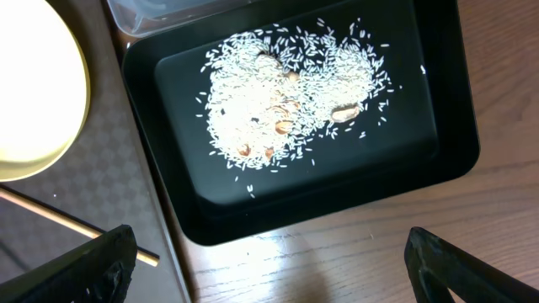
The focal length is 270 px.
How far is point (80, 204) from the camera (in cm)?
28.0
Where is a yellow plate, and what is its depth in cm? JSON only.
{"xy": [44, 70], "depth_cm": 25.5}
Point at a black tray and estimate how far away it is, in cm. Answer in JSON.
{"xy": [416, 151], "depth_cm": 27.3}
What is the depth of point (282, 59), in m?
0.255
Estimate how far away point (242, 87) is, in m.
0.258
